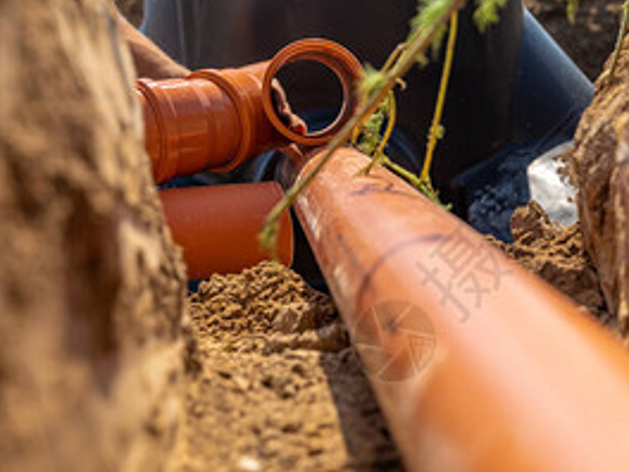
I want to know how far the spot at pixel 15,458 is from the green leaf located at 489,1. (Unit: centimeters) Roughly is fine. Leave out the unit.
50
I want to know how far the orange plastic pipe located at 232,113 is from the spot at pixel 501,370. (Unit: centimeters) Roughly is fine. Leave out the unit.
84
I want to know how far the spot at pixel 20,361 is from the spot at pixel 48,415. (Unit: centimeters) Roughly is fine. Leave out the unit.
3
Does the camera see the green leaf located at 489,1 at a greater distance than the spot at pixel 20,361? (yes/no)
yes
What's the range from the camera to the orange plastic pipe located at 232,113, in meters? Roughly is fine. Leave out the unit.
1.64
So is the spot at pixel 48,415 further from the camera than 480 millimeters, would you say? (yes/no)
yes
